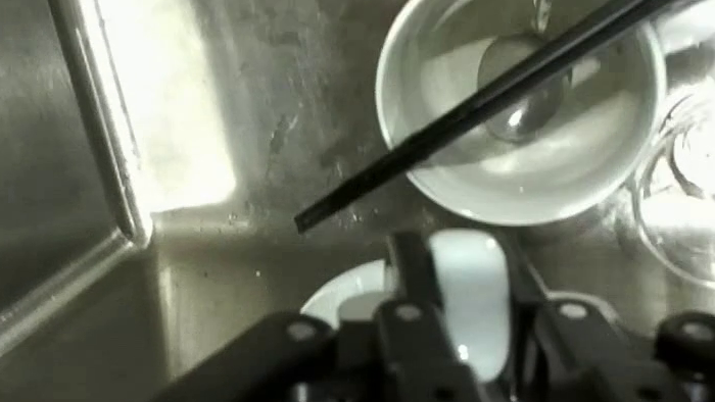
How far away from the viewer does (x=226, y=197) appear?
0.447 m

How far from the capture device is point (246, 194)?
17.41 inches

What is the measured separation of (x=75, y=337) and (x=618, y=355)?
13.11 inches

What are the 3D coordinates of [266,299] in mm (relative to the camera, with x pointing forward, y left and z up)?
(434, 54, -58)

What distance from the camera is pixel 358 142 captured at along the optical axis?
1.348ft

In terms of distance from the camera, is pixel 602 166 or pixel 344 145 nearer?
pixel 602 166

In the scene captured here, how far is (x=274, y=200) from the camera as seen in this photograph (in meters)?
0.438

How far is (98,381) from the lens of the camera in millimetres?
350

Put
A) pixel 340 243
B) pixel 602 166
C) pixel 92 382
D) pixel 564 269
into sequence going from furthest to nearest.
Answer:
pixel 340 243 → pixel 564 269 → pixel 92 382 → pixel 602 166

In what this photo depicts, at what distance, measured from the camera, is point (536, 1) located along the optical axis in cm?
34.2

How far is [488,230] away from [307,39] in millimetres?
139

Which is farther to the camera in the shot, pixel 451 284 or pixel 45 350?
pixel 45 350

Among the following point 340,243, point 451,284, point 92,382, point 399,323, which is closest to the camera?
point 399,323

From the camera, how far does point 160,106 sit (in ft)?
1.440

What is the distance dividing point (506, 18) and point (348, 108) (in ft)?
0.318

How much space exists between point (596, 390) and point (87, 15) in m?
0.397

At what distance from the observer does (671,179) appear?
35.9 centimetres

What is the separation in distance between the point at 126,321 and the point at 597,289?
252 millimetres

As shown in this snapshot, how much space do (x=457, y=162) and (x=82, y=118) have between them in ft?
0.752

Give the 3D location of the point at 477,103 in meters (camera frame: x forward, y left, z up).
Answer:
(0.294, -0.046, 0.038)

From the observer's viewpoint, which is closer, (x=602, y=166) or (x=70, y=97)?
(x=602, y=166)

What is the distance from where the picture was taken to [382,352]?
11.6cm

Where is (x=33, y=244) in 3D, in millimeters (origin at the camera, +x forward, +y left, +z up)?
(396, 175, -23)
